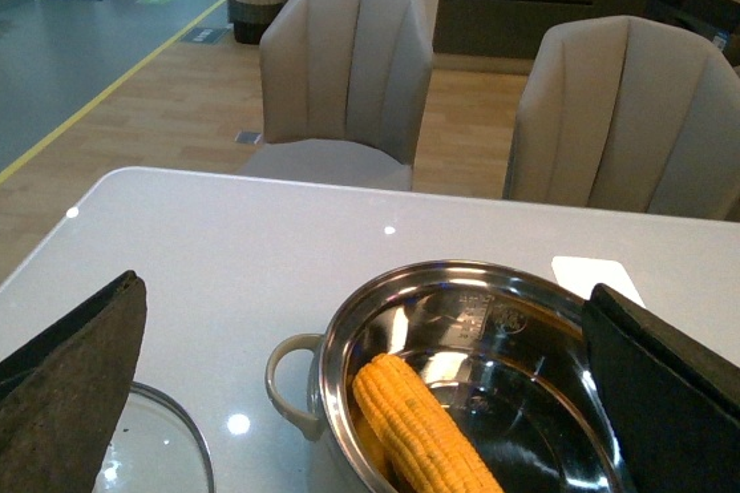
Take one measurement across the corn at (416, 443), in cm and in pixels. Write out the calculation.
Actual size: about 4.9 cm
Opposite edges: (392, 462), (449, 417)
Size in the image = sqrt((449 - 392)^2 + (462 - 417)^2) = 73 px
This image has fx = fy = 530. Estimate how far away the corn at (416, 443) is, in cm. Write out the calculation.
Distance = focal length * actual size / size in the image = 530 * 4.9 / 73 = 35.6 cm
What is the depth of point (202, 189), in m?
0.819
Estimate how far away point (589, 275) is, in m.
0.668
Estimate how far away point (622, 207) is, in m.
1.245
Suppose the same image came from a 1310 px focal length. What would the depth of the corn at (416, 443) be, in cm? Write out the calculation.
Distance = focal length * actual size / size in the image = 1310 * 4.9 / 73 = 87.9 cm
